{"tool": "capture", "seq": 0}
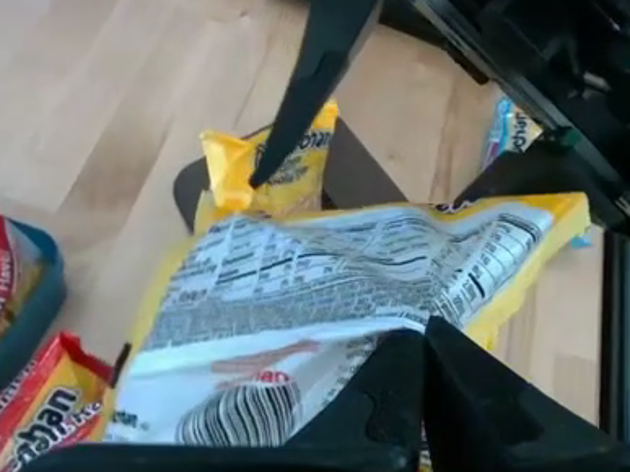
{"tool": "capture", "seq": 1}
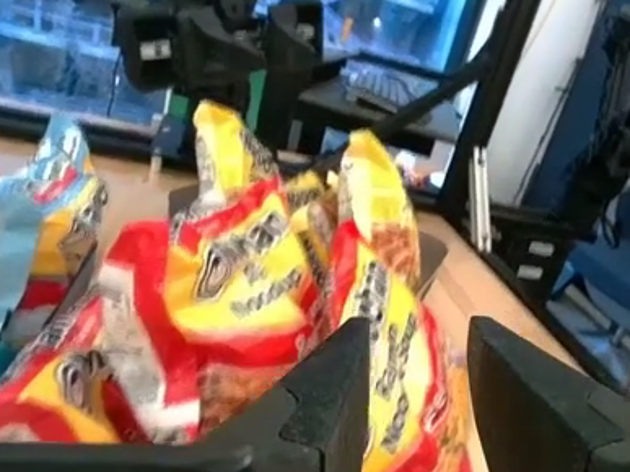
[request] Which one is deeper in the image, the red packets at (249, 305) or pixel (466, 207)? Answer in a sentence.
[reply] Pixel (466, 207) lies farther out.
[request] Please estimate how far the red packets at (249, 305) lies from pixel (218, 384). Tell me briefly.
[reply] 1.3 in or so.
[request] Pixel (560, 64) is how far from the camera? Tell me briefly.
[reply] 116.5 in.
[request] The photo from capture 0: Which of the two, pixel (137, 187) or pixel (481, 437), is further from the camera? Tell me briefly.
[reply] Looks like pixel (137, 187).
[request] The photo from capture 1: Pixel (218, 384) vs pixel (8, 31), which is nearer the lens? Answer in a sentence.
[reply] The closer one is pixel (218, 384).
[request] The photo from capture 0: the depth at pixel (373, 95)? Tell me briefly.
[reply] Somewhere near 20.5 in.
